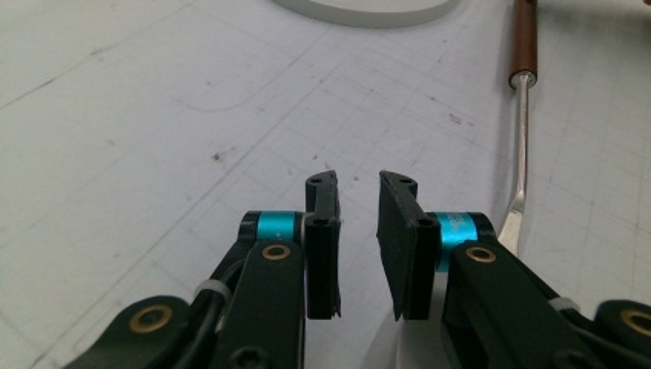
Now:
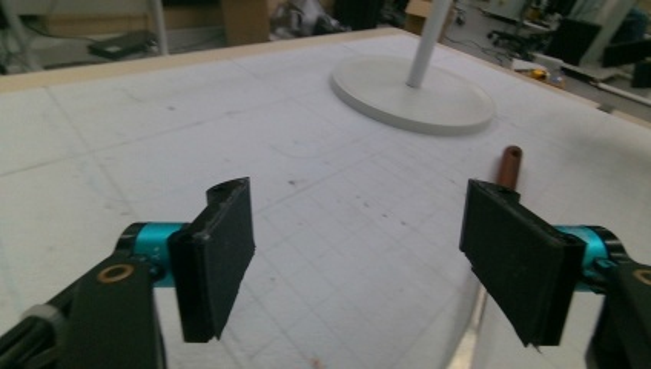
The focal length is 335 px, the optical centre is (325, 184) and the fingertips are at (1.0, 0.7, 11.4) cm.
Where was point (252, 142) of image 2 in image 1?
[144, 99]
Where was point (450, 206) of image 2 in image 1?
[437, 140]
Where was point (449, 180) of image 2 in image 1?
[428, 98]
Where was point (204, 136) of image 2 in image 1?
[65, 104]
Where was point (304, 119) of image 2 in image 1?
[214, 39]
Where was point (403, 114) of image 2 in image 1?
[349, 4]
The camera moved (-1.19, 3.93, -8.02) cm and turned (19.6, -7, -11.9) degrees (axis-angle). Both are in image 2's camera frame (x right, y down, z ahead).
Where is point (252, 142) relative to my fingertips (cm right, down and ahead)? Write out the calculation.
In image 1: (144, 99)
Lens distortion: small
Without the rotation = (144, 99) rotated by (-19.6, 7, 11.9) degrees = (208, 188)
Parallax in y = 188 - 142 = 46 px
Pixels from centre = 188 - 184 = 4 px
Depth = (focal length * move down - pixels from centre * move ahead) / parallax = (335 * 3.93 - 4 * (-8.02)) / 46 = (1316.55 - (-32.08)) / 46 = 1348.63 / 46 = 29.3 cm
Right of the camera = (x - centre x) * depth / focal length = (252 - 325) * 29.3 / 335 = -6.4 cm
Down from the camera = (y - centre y) * depth / focal length = (142 - 184) * 29.3 / 335 = -3.7 cm
From the fingertips = (right, down, depth) - fingertips = (-6.4, -3.7, 29.3) - (1.0, 0.7, 11.4) = (-7.4, -4.4, 17.9) cm
Between the fingers? no
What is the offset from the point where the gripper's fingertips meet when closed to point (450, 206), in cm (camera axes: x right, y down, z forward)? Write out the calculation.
In image 1: (437, 140)
Lens distortion: small
Without the rotation = (437, 140) rotated by (-19.6, 7, 11.9) degrees = (483, 287)
Parallax in y = 287 - 206 = 81 px
Pixels from centre = 287 - 184 = 103 px
Depth = (focal length * move down - pixels from centre * move ahead) / parallax = (335 * 3.93 - 103 * (-8.02)) / 81 = (1316.55 - (-826.06)) / 81 = 2142.61 / 81 = 26.5 cm
Right of the camera = (x - centre x) * depth / focal length = (450 - 325) * 26.5 / 335 = 9.9 cm
Down from the camera = (y - centre y) * depth / focal length = (206 - 184) * 26.5 / 335 = 1.7 cm
From the fingertips = (right, down, depth) - fingertips = (9.9, 1.7, 26.5) - (1.0, 0.7, 11.4) = (8.9, 1.0, 15.1) cm
Between the fingers? no
